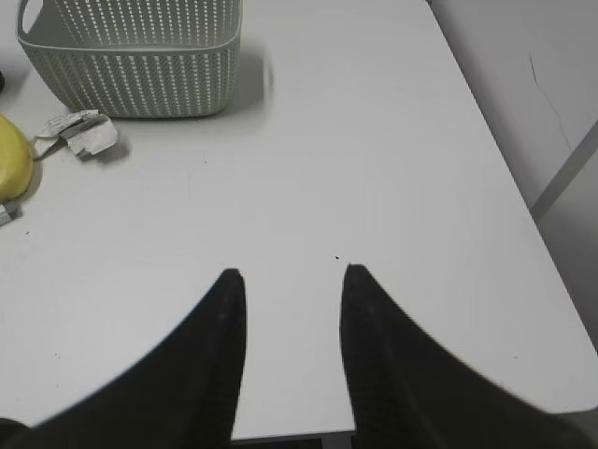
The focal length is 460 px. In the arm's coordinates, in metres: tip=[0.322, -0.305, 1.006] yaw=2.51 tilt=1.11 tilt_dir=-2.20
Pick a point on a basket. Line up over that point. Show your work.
Basket: at (123, 58)
Where the gripper would land: below the picture
Offset right in the picture ≈ -0.151 m
Offset up in the picture ≈ 0.315 m
Picture right, in the arm's axes = (cos(yaw), sin(yaw)) = (cos(2.51), sin(2.51)) = (-0.807, 0.590)
Picture up, in the arm's axes = (-sin(yaw), cos(yaw)) = (-0.590, -0.807)
Move = offset right × picture right + offset up × picture up = -0.151 × (-0.807, 0.590) + 0.315 × (-0.590, -0.807) = (-0.064, -0.343) m
Target = tip + move = (0.322, -0.305) + (-0.064, -0.343) = (0.258, -0.648) m
Distance to move = √((-0.064)² + (-0.343)²) = 0.349 m
Lined up already (within 0.02 m)? 0.349 ≥ 0.02, so no
